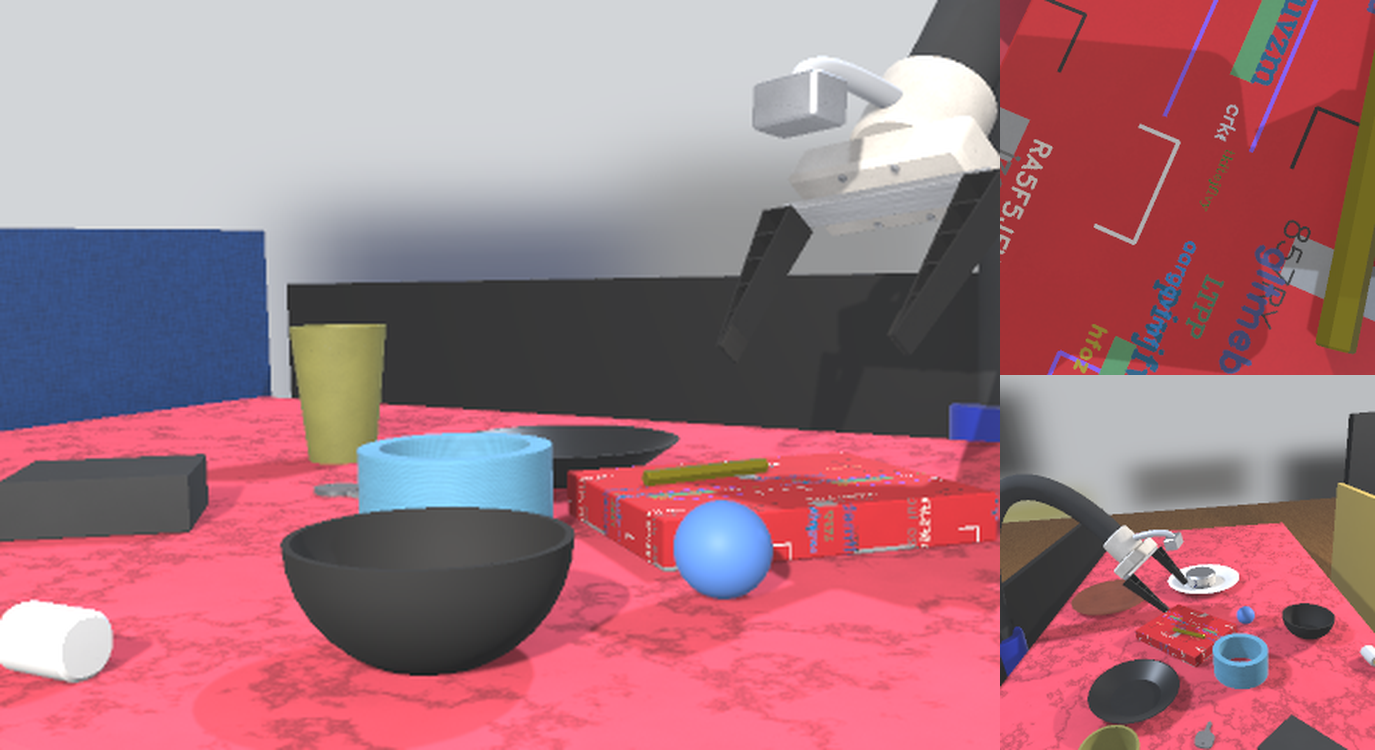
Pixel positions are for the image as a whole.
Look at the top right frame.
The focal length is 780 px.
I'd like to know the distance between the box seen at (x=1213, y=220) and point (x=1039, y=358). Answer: About 4.9 cm.
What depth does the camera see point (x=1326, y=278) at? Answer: About 17.4 cm.
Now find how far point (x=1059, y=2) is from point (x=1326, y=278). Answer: About 8.8 cm.
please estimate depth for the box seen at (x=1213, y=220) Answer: About 17.6 cm.
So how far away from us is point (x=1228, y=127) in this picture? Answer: About 17.9 cm.
